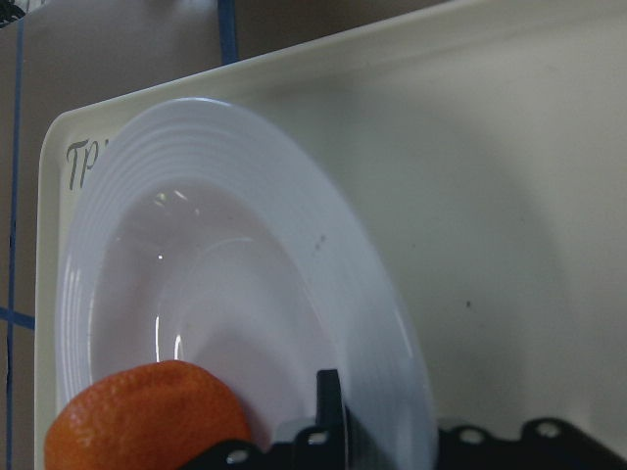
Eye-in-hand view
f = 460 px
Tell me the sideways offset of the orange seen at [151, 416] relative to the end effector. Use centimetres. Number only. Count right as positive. -7.0
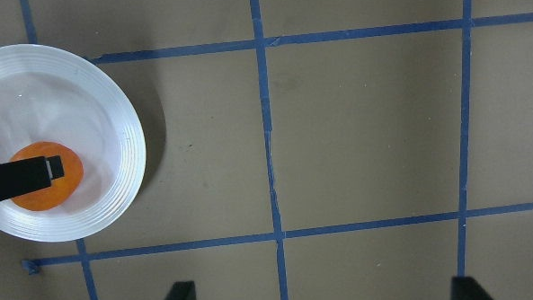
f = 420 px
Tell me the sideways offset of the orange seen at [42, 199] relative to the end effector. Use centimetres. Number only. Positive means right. -26.6
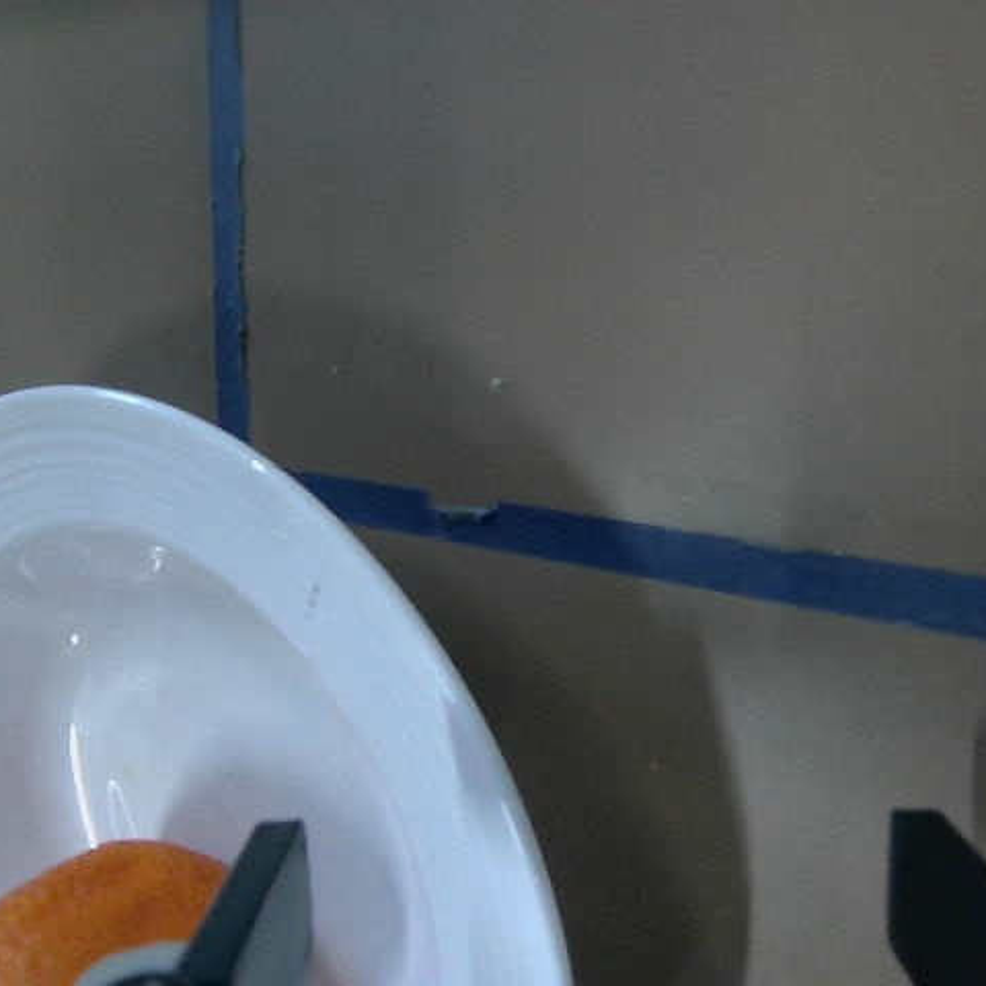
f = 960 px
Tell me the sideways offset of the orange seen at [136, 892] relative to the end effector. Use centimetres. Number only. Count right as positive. -9.6
